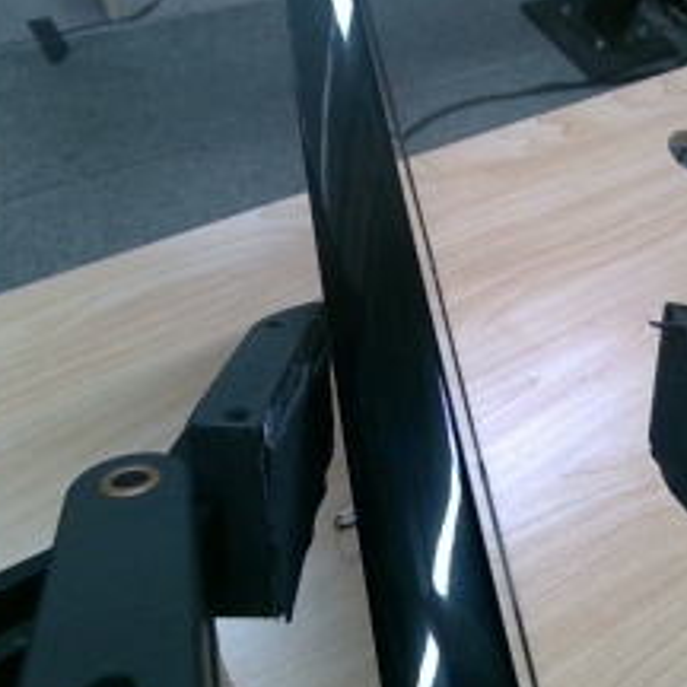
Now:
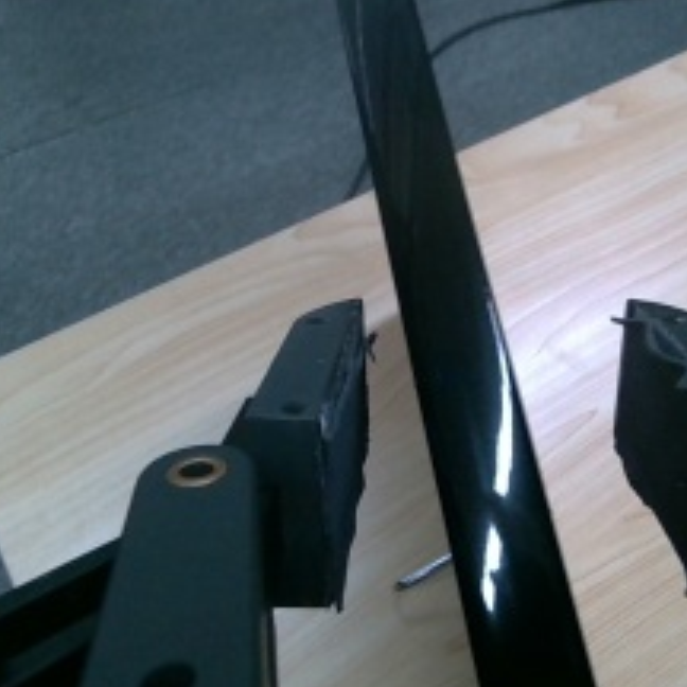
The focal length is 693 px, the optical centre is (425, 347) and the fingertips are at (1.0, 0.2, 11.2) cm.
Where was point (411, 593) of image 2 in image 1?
[349, 533]
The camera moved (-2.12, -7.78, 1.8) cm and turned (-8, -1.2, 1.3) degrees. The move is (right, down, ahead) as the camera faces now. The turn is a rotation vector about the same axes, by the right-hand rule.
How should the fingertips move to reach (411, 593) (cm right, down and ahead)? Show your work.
Match in image 1: (349, 533)
Lens distortion: small
Corrected for the turn = (349, 533) rotated by (8, 1.2, -1.3) degrees = (369, 434)
Shift in y = 434 - 593 = -159 px
Pixels from centre = 434 - 347 = 87 px
Depth = (focal length * move down - pixels from centre * move ahead) / shift = (693 * (-7.78) - 87 * 1.8) / (-159) = (-5391.54 - 156.6) / (-159) = -5548.14 / (-159) = 34.9 cm
Right of the camera = (x - centre x) * depth / focal length = (411 - 425) * 34.9 / 693 = -0.7 cm
Down from the camera = (y - centre y) * depth / focal length = (593 - 347) * 34.9 / 693 = 12.4 cm
From the fingertips = (right, down, depth) - fingertips = (-0.7, 12.4, 34.9) - (1.0, 0.2, 11.2) = (-1.7, 12.2, 23.7) cm
Between the fingers? no
